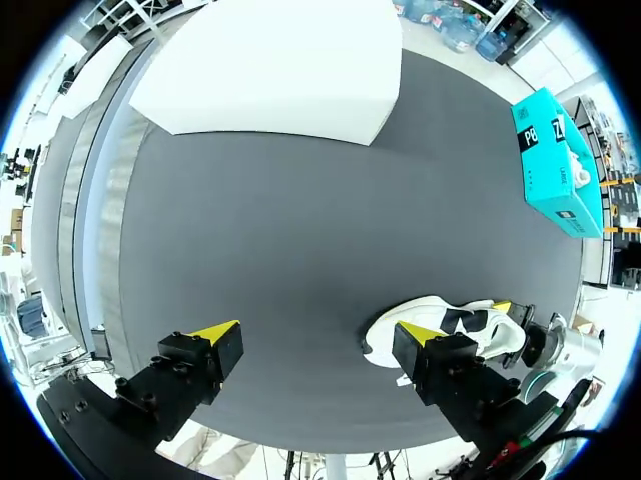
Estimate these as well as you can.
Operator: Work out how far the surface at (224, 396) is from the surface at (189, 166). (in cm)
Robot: 45.6cm
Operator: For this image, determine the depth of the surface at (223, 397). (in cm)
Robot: 32.3cm
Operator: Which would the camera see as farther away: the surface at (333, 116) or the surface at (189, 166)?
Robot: the surface at (189, 166)
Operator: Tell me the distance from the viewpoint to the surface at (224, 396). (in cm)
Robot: 32.3cm
